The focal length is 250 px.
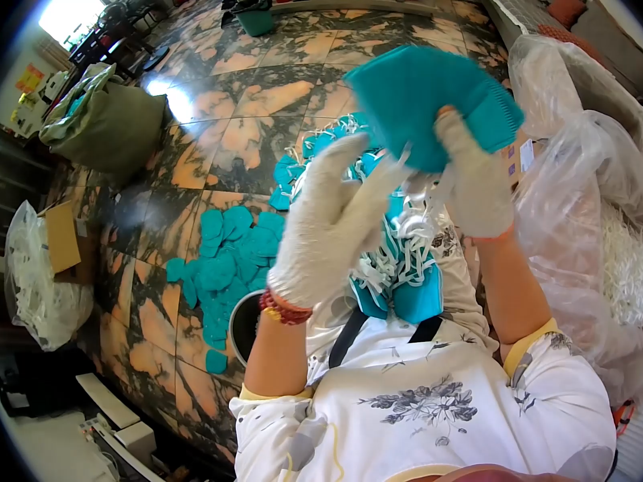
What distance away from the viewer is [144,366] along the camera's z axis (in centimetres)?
92.7

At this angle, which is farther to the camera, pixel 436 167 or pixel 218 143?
pixel 218 143

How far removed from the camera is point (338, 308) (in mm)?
430

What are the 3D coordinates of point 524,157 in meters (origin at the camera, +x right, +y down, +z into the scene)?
(0.681, -0.302, 0.595)

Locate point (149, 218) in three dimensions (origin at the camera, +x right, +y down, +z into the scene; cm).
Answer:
(-94.0, -13.4, 110.3)

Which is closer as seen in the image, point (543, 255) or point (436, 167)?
point (436, 167)

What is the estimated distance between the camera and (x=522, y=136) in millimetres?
640

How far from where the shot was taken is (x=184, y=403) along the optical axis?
859 millimetres

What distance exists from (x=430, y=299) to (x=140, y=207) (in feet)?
4.672

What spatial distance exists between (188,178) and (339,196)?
43.81 inches

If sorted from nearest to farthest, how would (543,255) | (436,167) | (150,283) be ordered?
(436,167) < (543,255) < (150,283)

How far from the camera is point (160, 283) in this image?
997 mm

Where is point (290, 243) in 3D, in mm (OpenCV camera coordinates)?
(-26, 2, 204)

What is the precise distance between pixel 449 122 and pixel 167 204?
4.148ft

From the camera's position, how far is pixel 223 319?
0.868m

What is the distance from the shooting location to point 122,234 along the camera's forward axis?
3.704 feet

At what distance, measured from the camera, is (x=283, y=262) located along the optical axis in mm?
212

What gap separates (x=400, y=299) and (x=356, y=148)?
28.8cm

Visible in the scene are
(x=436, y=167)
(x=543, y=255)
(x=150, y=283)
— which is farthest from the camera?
(x=150, y=283)

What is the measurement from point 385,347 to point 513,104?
352 mm

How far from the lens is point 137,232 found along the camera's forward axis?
3.602ft

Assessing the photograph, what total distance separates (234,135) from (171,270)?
0.689 meters
